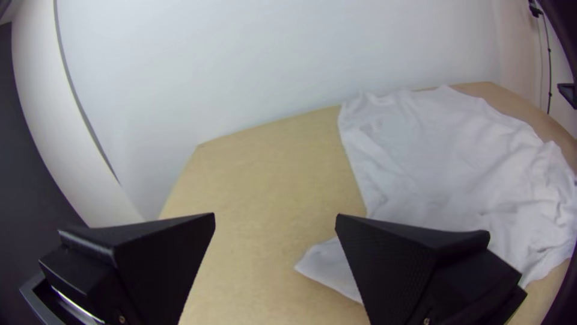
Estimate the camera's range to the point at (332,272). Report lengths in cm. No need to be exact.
18
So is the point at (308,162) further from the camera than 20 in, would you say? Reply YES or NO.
NO
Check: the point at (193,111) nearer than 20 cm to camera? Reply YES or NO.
NO
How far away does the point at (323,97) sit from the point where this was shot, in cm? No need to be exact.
55
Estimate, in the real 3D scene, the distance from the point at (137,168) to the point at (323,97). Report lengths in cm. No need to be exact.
66
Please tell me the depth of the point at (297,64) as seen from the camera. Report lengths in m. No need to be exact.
0.50
